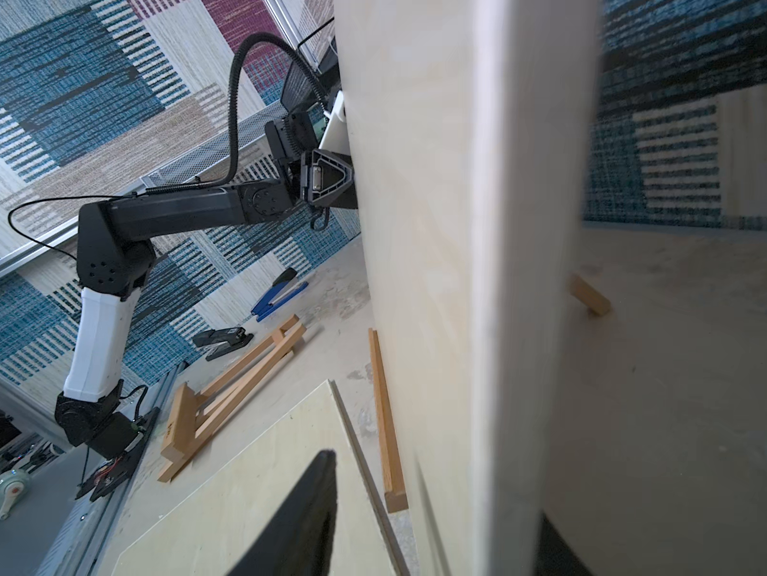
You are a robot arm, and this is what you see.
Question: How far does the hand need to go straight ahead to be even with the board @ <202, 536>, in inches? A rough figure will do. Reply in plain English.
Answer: Looking down the gripper's axis, the fingertips are behind the board @ <202, 536> by 5 in.

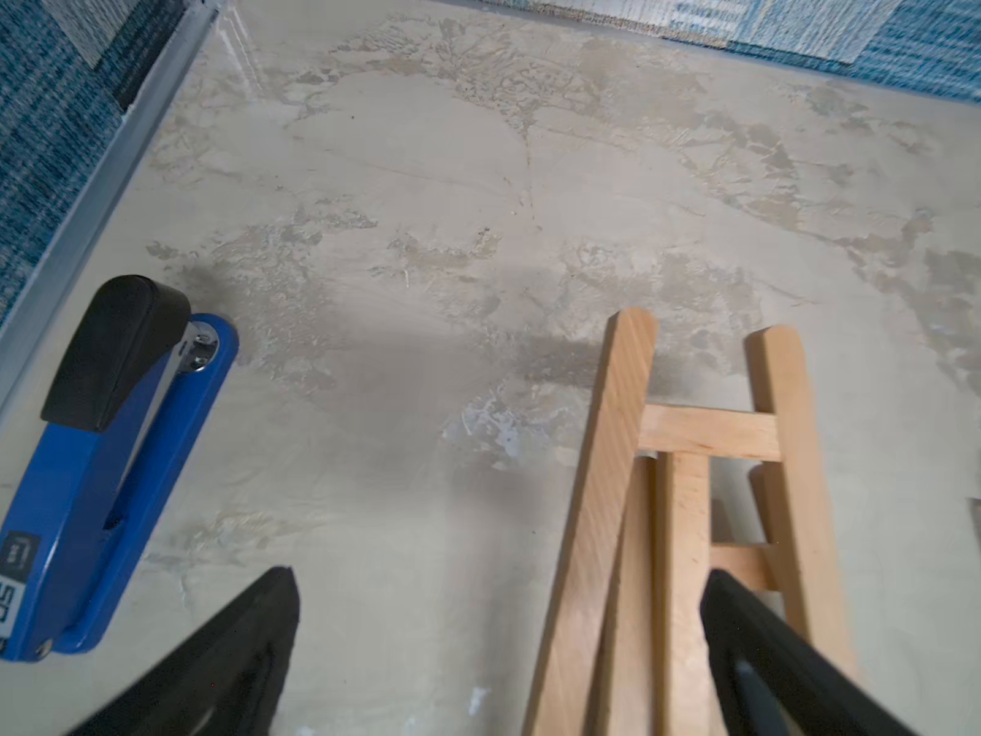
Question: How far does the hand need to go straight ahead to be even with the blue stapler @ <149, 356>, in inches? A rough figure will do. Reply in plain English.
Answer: Looking down the gripper's axis, the fingertips are behind the blue stapler @ <149, 356> by 4 in.

